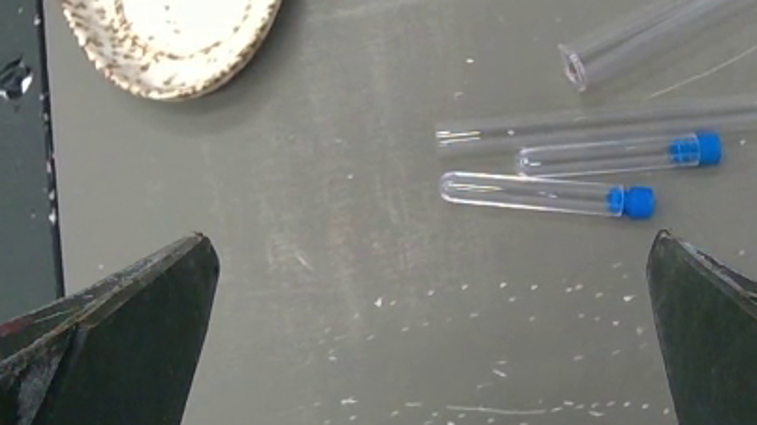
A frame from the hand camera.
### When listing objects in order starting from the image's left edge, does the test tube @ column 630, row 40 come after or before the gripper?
after

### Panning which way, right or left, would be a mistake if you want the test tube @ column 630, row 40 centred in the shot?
left

